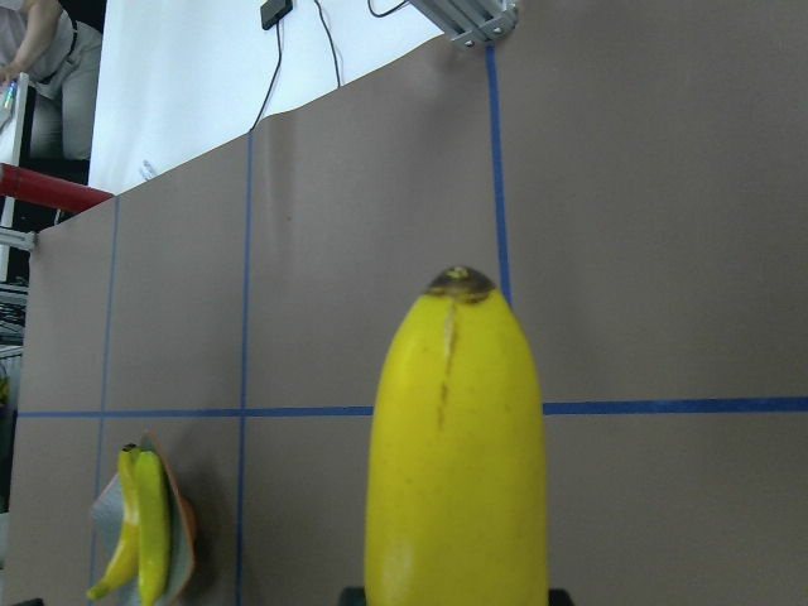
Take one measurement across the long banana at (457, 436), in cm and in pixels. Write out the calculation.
True span: about 3.8 cm
Edges: (371, 436), (543, 436)
Apparent span = 543 - 371 = 172 px
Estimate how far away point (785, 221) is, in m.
0.412
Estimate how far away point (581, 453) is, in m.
0.478
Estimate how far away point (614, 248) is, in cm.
48.3
